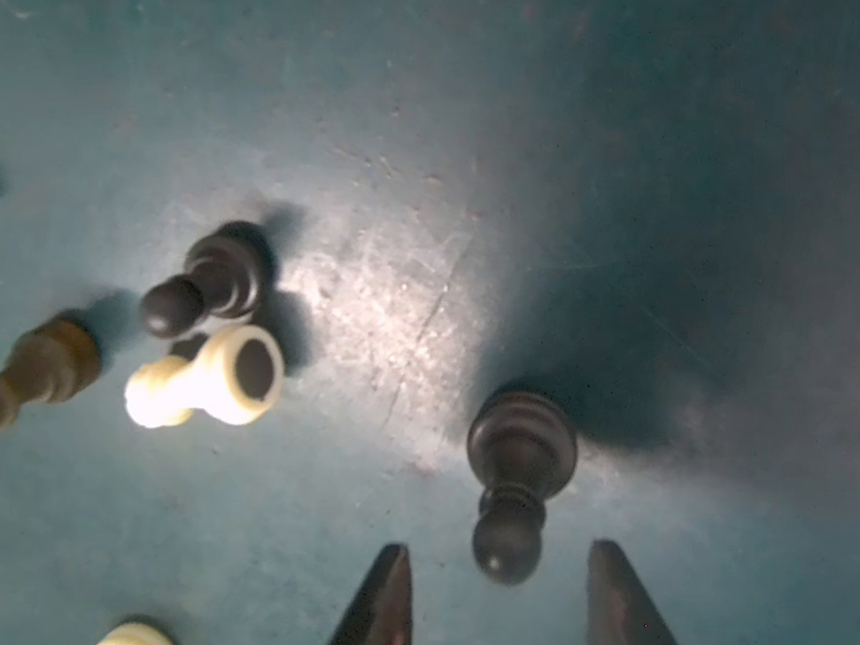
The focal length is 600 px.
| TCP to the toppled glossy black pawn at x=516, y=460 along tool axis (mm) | 15 |
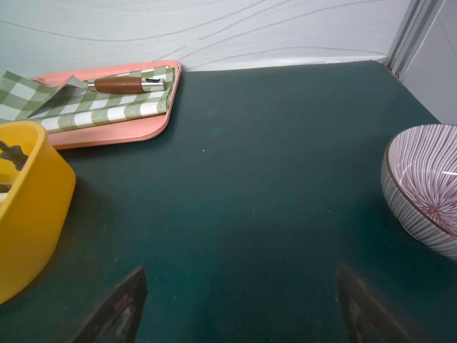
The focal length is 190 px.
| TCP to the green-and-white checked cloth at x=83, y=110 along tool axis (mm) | 262 |
